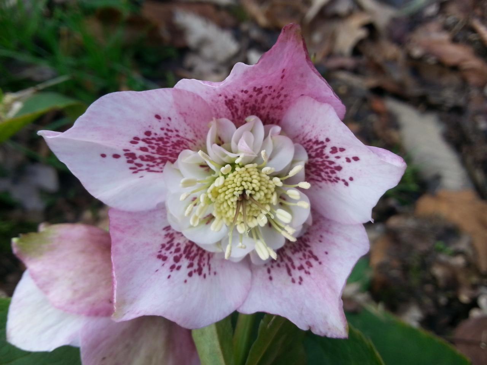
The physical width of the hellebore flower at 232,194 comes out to 6.1 cm.
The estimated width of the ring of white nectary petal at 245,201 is 2.7 cm.
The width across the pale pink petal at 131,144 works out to 2.7 cm.
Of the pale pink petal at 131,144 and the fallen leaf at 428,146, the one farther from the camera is the fallen leaf.
